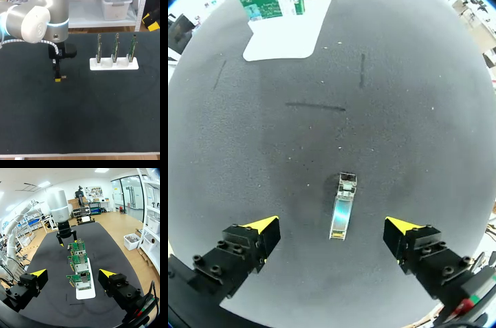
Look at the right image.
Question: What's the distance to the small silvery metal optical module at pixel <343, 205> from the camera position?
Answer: About 115 millimetres

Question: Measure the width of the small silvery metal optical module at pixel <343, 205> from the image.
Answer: About 15 millimetres

